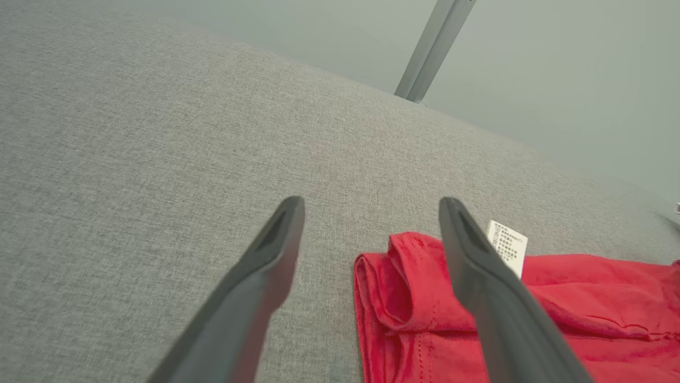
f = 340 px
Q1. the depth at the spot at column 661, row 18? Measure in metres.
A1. Looks like 0.56 metres.

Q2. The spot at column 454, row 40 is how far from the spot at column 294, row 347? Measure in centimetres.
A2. Estimated: 62 centimetres.

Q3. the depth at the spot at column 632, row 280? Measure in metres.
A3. Roughly 0.23 metres.

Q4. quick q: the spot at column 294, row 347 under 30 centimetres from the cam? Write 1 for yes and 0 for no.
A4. 1

